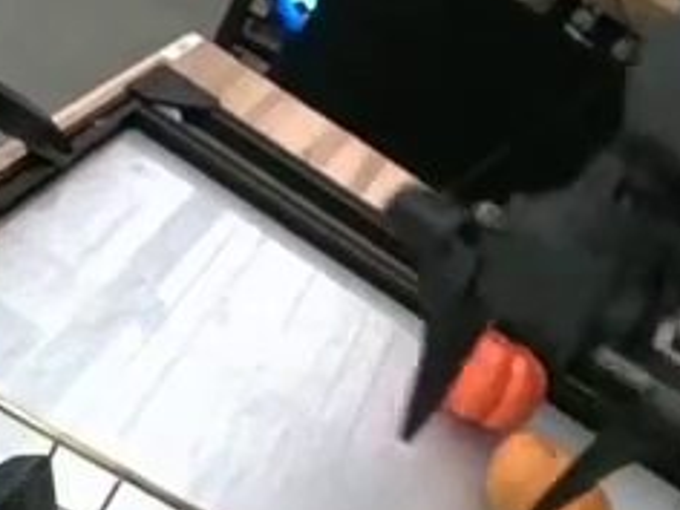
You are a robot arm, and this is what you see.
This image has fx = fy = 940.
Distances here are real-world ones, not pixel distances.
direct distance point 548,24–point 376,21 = 35 cm
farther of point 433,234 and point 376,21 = point 376,21
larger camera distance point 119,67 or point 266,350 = point 119,67
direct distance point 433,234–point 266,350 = 29 cm
